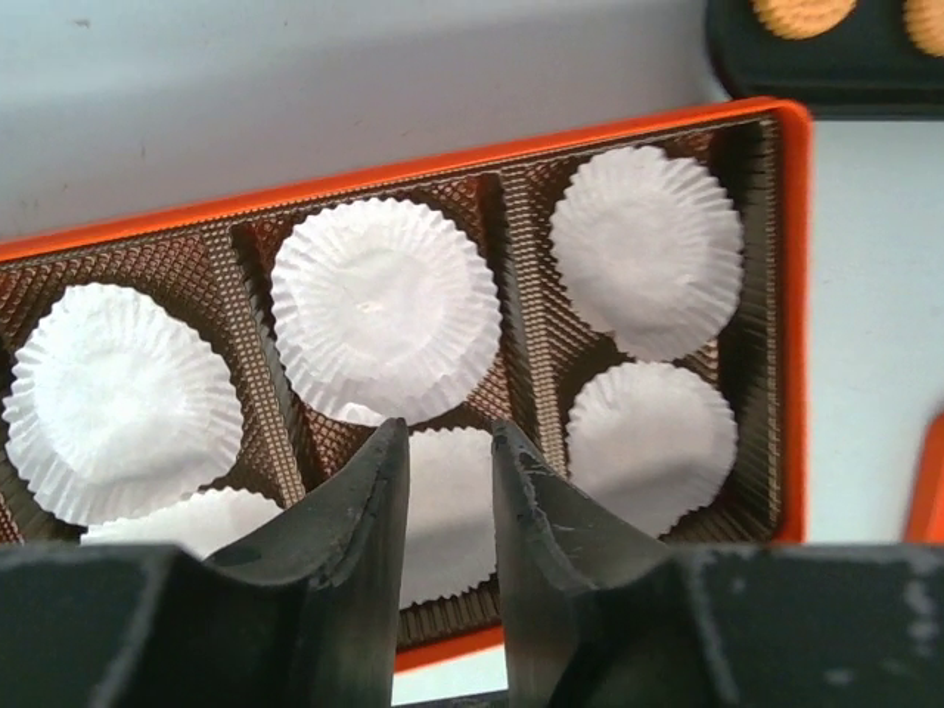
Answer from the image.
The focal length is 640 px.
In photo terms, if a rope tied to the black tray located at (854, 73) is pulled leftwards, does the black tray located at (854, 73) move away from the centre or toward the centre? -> Toward the centre.
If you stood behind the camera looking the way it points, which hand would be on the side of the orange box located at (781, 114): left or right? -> Right.
